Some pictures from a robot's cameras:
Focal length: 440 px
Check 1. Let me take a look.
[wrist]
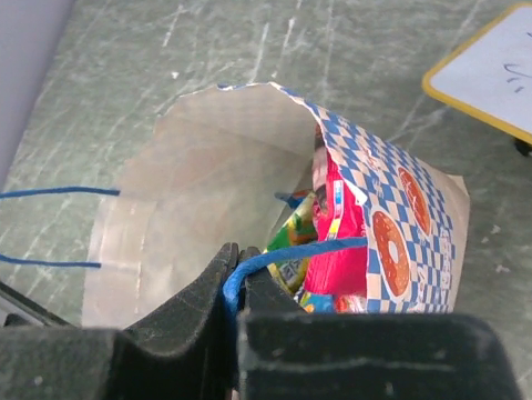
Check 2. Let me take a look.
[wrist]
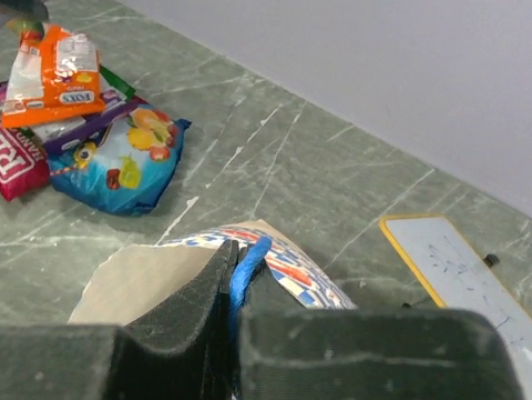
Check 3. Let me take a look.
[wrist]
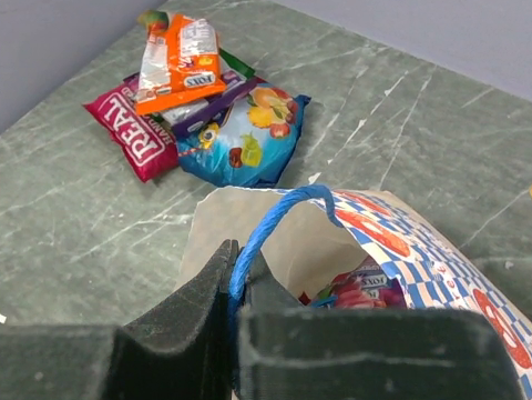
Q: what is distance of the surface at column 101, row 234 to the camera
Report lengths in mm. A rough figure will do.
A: The surface at column 101, row 234 has a depth from the camera of 612 millimetres.
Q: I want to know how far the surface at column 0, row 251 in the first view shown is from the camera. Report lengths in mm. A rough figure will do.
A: The distance between the camera and the surface at column 0, row 251 in the first view shown comes out to 793 millimetres.
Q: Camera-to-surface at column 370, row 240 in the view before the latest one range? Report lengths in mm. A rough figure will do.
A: From the lens, the surface at column 370, row 240 in the view before the latest one is about 629 millimetres away.
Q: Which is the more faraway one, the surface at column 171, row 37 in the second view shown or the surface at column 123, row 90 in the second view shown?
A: Of the surface at column 171, row 37 in the second view shown and the surface at column 123, row 90 in the second view shown, the one sitting further away is the surface at column 171, row 37 in the second view shown.
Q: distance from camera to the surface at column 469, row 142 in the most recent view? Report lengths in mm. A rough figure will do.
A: The distance from the camera to the surface at column 469, row 142 in the most recent view is 611 millimetres.
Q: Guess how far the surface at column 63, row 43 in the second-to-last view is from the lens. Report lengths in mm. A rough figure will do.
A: Looking through the camera, the surface at column 63, row 43 in the second-to-last view is about 567 millimetres away.
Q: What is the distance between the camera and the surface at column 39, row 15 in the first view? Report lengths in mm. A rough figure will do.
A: Looking through the camera, the surface at column 39, row 15 in the first view is about 841 millimetres away.
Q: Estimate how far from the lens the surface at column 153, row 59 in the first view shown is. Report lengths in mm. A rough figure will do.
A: From where the picture was taken, the surface at column 153, row 59 in the first view shown is about 734 millimetres away.
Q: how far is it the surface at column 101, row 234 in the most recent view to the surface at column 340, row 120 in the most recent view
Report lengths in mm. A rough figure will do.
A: Straight-line distance, the surface at column 101, row 234 in the most recent view to the surface at column 340, row 120 in the most recent view: 387 millimetres.
